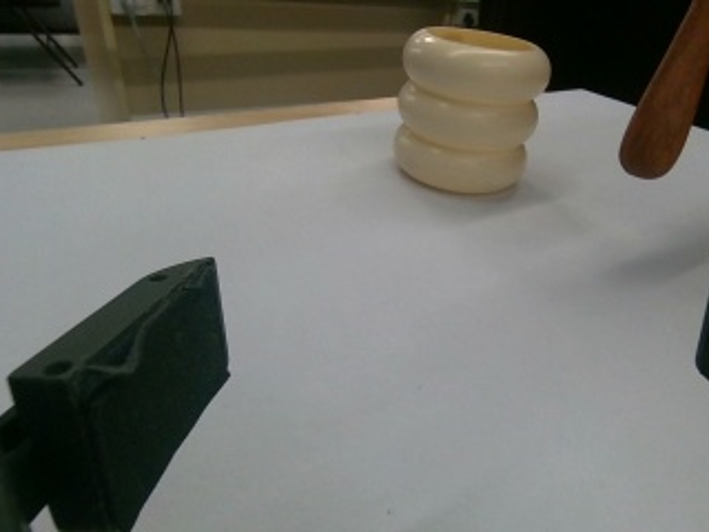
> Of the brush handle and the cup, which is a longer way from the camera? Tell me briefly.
My answer is the cup.
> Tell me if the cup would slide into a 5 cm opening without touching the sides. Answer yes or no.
No
